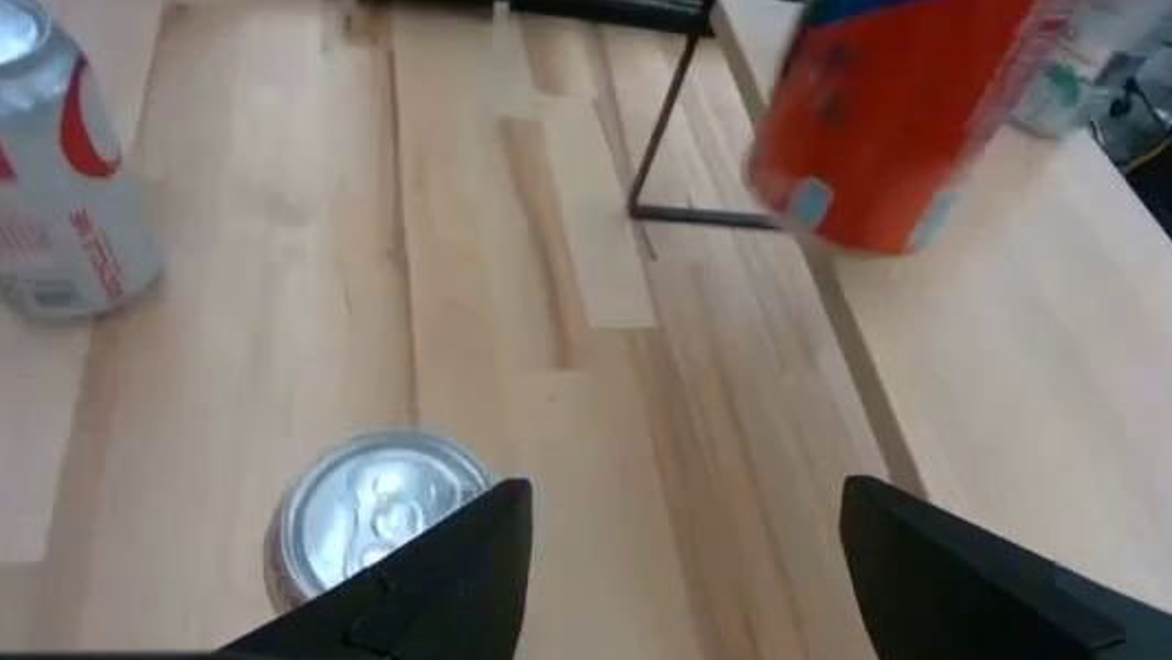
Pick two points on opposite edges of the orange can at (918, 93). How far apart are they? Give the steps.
Actual size ≈ 5.9 cm
Endpoints: (799, 30), (993, 133)
Size in pixels = √((993 - 799)² + (133 - 30)²) = 220 px
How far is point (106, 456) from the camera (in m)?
0.287
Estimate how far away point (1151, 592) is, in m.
0.210
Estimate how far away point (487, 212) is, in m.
0.420
